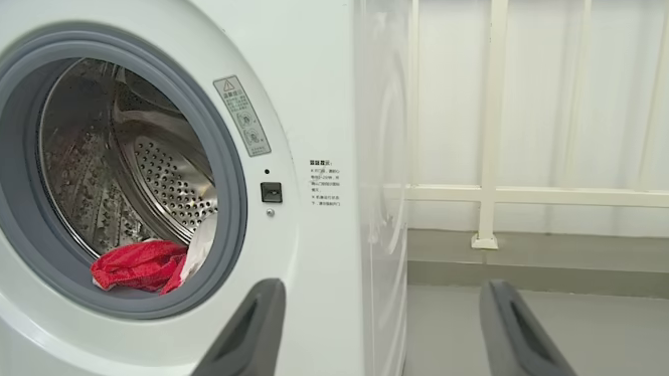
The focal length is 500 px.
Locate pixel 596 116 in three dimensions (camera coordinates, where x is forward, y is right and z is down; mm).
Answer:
(1397, 749, -208)

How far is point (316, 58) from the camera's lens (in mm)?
461

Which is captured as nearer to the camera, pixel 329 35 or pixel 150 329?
pixel 329 35

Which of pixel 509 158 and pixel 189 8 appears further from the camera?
pixel 509 158

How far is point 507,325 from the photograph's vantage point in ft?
0.292

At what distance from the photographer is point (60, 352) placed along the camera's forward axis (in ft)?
2.082

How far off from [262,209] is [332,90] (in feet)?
0.492

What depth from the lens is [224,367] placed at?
0.271 feet

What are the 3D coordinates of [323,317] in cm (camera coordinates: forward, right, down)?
(52.4, -1.3, 14.1)

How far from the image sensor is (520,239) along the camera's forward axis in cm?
147.4

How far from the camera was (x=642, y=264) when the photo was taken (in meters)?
1.230

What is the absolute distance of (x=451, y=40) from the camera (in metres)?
1.464

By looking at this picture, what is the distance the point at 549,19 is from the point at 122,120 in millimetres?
1141

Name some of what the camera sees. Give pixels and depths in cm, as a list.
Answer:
- white railing (628, 198): 129.3 cm

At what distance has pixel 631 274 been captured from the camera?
1196mm

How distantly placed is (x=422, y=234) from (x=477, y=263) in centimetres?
27.2

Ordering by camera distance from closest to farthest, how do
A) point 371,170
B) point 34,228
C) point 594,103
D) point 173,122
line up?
point 371,170 → point 34,228 → point 173,122 → point 594,103

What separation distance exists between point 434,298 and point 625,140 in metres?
0.725
